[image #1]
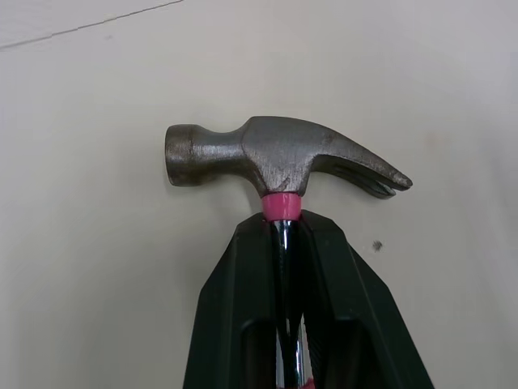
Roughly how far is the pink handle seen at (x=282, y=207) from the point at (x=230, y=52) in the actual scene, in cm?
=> Around 6.9cm, point to point.
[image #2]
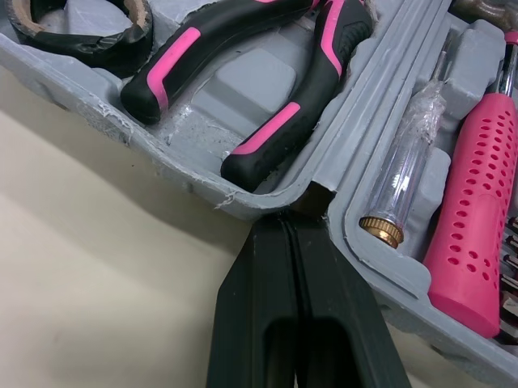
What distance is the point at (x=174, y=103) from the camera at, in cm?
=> It's about 10.3cm away.
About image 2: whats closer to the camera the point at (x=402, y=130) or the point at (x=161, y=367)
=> The point at (x=161, y=367) is closer to the camera.
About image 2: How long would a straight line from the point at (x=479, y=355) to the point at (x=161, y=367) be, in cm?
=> Close to 8.0cm.
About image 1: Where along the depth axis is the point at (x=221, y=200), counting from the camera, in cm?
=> The point at (x=221, y=200) sits about 10.5cm away.
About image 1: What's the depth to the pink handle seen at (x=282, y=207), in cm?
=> Maybe 9.1cm.
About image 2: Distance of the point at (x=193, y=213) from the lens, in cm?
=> The depth is 9.9cm.
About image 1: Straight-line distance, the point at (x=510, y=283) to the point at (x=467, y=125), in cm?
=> About 5.4cm.
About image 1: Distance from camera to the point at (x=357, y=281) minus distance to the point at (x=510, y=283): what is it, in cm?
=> Estimated -3.2cm.
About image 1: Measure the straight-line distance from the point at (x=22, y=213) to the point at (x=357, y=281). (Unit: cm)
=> Just about 11.4cm.
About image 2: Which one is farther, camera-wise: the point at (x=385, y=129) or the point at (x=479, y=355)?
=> The point at (x=385, y=129) is farther.
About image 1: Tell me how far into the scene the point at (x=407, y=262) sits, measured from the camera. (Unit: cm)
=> It's roughly 9.9cm from the lens.
